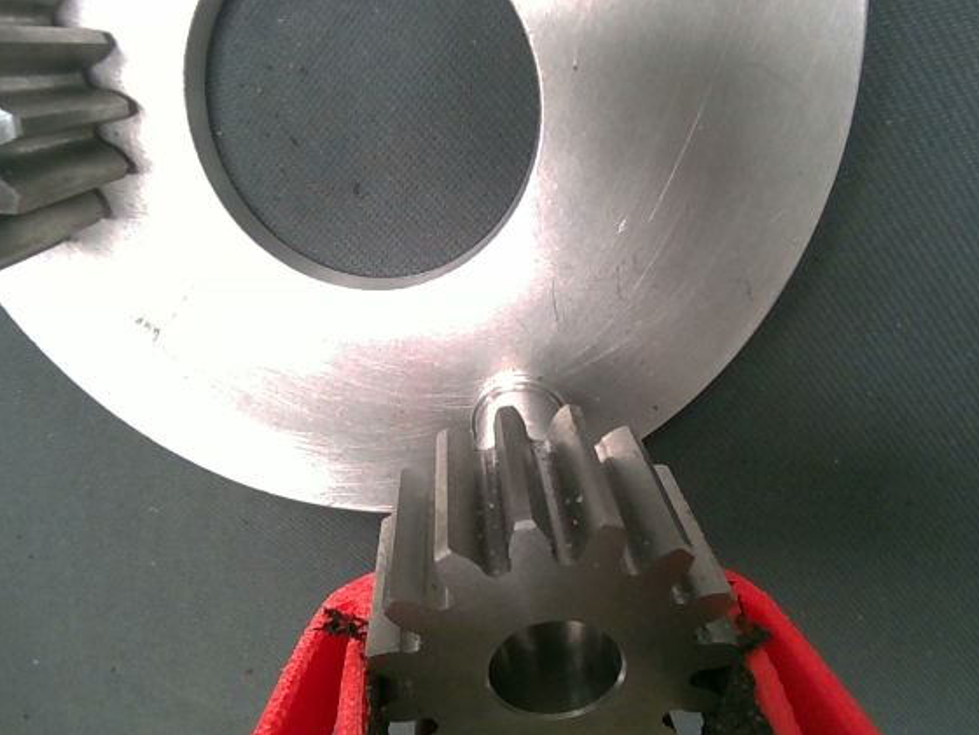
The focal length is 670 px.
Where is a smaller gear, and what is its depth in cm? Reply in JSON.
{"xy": [553, 611], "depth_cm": 7.2}
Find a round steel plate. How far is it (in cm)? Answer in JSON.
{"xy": [684, 209], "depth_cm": 10.2}
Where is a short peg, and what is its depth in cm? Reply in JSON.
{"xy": [511, 408], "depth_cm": 9.3}
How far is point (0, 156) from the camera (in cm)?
7.7
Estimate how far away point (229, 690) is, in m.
0.16
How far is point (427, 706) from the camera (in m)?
0.08
